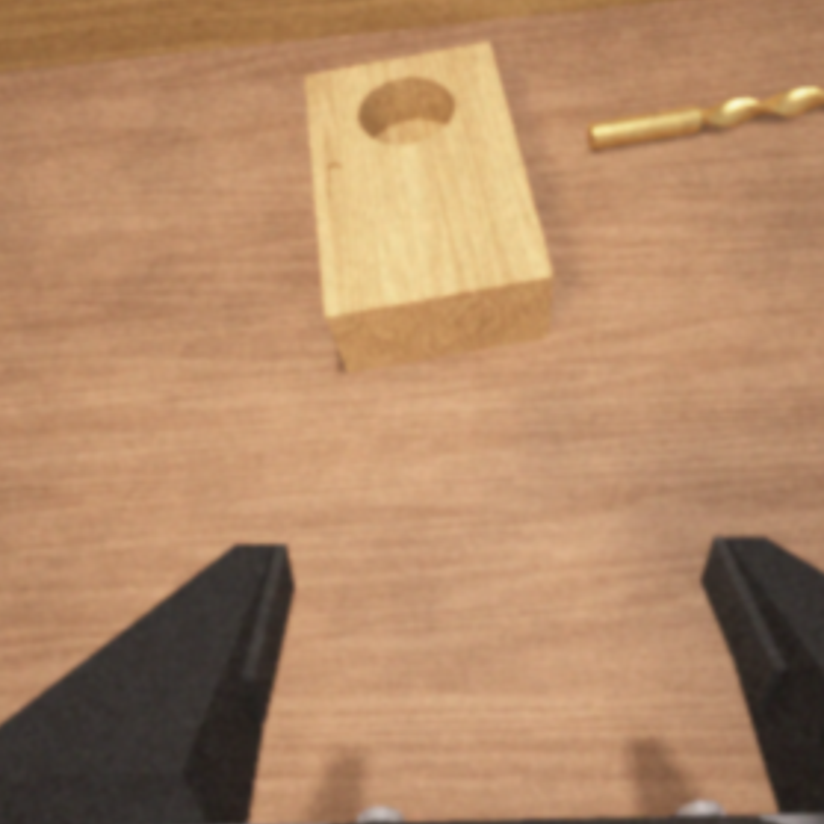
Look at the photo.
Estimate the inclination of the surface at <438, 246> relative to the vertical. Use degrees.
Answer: 90°
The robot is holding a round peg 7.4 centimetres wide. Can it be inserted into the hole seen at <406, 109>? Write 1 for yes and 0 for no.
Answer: 0
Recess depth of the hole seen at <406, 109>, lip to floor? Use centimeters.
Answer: 2.4 centimetres
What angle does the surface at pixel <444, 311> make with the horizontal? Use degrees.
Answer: 89°
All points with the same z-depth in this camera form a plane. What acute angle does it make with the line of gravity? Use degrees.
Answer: 60°
